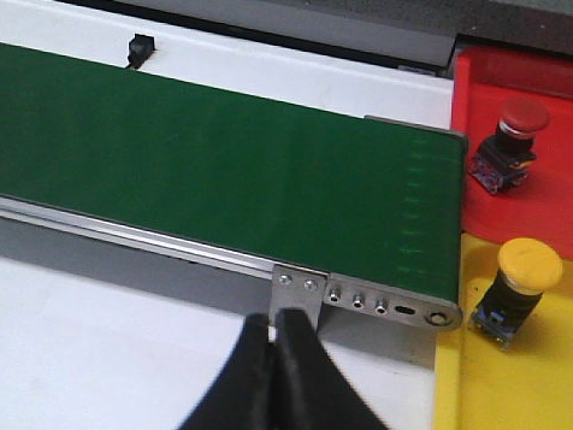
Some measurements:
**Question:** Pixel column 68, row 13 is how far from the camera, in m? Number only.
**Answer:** 0.64

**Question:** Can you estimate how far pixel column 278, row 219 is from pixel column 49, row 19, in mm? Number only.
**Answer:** 410

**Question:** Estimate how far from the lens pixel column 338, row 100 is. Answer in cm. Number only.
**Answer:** 57

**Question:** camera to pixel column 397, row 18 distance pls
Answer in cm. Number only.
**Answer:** 57

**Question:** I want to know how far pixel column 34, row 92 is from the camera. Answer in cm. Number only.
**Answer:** 44

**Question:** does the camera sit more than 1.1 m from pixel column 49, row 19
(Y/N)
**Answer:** N.

